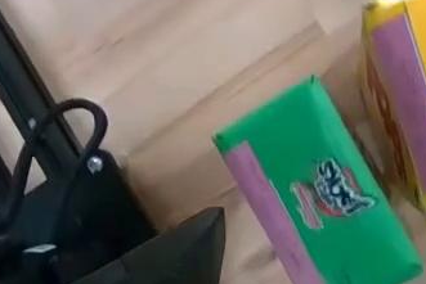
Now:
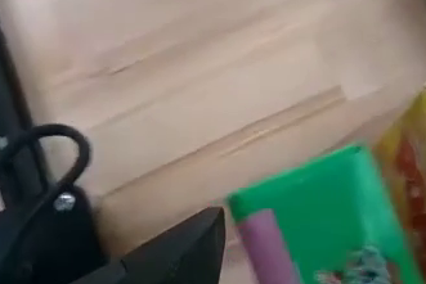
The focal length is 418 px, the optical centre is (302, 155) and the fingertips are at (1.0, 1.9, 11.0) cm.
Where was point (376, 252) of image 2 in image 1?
[332, 162]
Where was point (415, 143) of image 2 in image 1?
[374, 61]
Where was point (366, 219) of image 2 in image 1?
[326, 136]
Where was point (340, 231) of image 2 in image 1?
[305, 150]
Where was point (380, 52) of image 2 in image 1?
out of view
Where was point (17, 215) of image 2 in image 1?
[58, 181]
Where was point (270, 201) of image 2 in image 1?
[246, 134]
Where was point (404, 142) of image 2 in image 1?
[369, 62]
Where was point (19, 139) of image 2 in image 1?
[46, 117]
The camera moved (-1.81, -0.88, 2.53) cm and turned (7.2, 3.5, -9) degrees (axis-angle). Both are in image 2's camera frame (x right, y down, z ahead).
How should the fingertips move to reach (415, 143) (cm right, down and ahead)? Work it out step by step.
Match in image 1: (374, 61)
Lens distortion: small
With the camera's turn undone = (374, 61) rotated by (-7.2, -3.5, 9) degrees = (356, 125)
Parallax in x = 356 - 415 = -59 px
Pixels from centre = 356 - 302 = 54 px
Depth = (focal length * move right - pixels from centre * move ahead) / parallax = (418 * (-1.81) - 54 * 2.53) / (-59) = (-756.58 - 136.62) / (-59) = -893.2 / (-59) = 15.1 cm
Right of the camera = (x - centre x) * depth / focal length = (415 - 302) * 15.1 / 418 = 4.1 cm
Down from the camera = (y - centre y) * depth / focal length = (143 - 155) * 15.1 / 418 = -0.4 cm
From the fingertips = (right, down, depth) - fingertips = (4.1, -0.4, 15.1) - (1.0, 1.9, 11.0) = (3.1, -2.3, 4.1) cm
Would closing now pinch that exact spot? no
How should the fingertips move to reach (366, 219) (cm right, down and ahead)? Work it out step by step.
Match in image 1: (326, 136)
Lens distortion: small
With the camera's turn undone = (326, 136) rotated by (-7.2, -3.5, 9) degrees = (299, 190)
Parallax in x = 299 - 366 = -67 px
Pixels from centre = 299 - 302 = -3 px
Depth = (focal length * move right - pixels from centre * move ahead) / parallax = (418 * (-1.81) - (-3) * 2.53) / (-67) = (-756.58 - (-7.59)) / (-67) = -748.99 / (-67) = 11.2 cm
Right of the camera = (x - centre x) * depth / focal length = (366 - 302) * 11.2 / 418 = 1.7 cm
Down from the camera = (y - centre y) * depth / focal length = (219 - 155) * 11.2 / 418 = 1.7 cm
From the fingertips = (right, down, depth) - fingertips = (1.7, 1.7, 11.2) - (1.0, 1.9, 11.0) = (0.7, -0.2, 0.2) cm
Would closing now pinch that exact spot? yes
